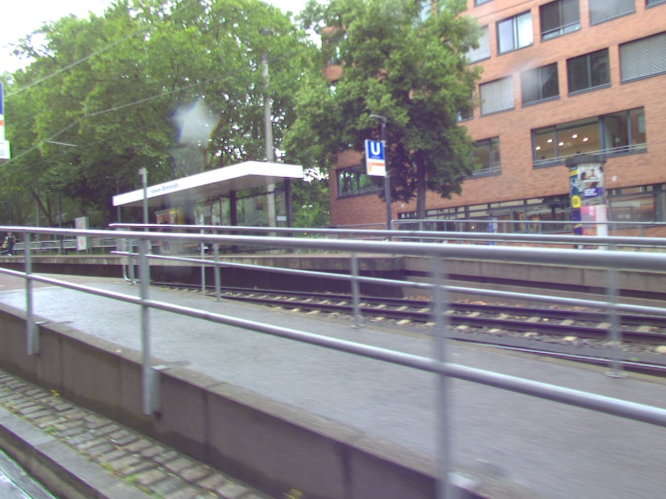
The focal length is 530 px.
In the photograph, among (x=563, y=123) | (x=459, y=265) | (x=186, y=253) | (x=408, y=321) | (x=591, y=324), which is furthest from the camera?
(x=563, y=123)

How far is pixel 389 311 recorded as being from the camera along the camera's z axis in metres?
10.5

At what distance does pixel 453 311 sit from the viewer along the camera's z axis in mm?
10665

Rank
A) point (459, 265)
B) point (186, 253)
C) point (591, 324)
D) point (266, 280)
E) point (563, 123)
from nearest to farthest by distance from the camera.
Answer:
point (591, 324) < point (459, 265) < point (266, 280) < point (186, 253) < point (563, 123)

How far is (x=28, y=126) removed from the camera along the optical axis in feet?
121

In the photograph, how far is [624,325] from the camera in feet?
23.8

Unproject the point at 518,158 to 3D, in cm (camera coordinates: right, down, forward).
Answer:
(1052, -500, 2909)

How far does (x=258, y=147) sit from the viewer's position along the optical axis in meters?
32.4

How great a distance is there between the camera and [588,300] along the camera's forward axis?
10.1 meters

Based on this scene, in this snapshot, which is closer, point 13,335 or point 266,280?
point 13,335

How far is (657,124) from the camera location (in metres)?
23.7

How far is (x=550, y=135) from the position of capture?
30.2 metres

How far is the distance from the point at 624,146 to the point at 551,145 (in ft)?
19.8

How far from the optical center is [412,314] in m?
10.1

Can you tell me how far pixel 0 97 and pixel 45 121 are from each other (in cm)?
2337

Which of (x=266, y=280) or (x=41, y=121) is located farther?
(x=41, y=121)

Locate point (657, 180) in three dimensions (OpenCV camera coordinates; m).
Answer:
(15.54, -3.22, 23.83)

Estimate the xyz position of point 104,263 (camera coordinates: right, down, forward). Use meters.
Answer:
(-11.21, 0.66, 28.07)

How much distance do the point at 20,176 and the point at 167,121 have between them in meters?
17.0

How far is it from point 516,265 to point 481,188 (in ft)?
67.6

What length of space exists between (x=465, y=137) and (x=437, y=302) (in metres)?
16.3

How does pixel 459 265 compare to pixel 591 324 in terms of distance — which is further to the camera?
pixel 459 265

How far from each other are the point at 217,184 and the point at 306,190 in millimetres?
13398
